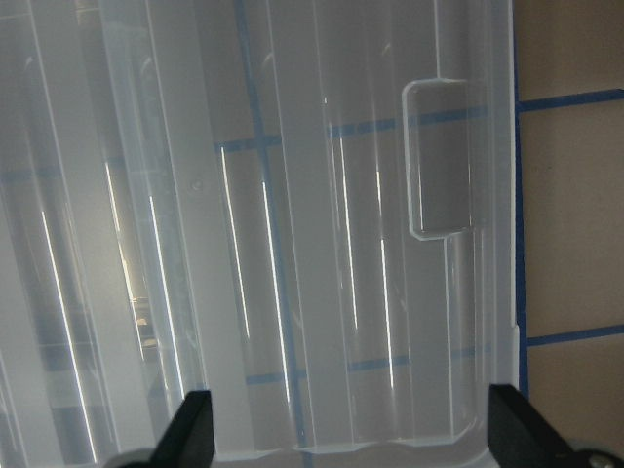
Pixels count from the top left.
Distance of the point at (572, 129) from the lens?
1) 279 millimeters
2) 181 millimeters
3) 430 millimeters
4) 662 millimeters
3

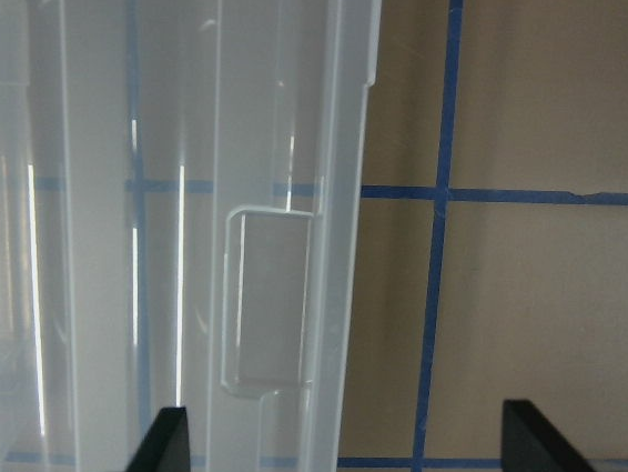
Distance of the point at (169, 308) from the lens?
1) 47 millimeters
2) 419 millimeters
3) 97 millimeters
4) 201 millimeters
2

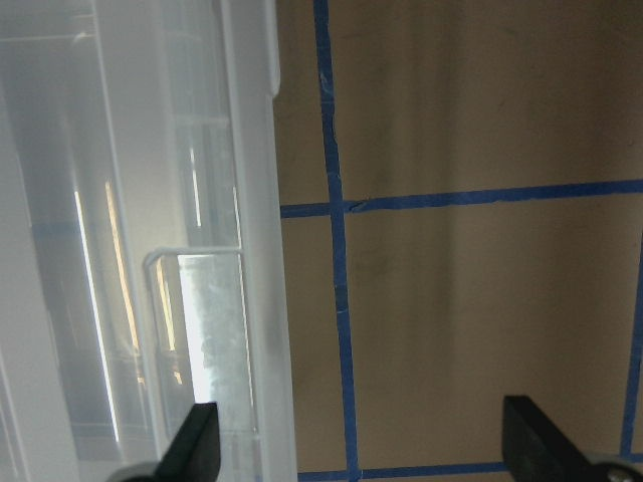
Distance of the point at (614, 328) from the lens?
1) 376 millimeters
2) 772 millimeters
1

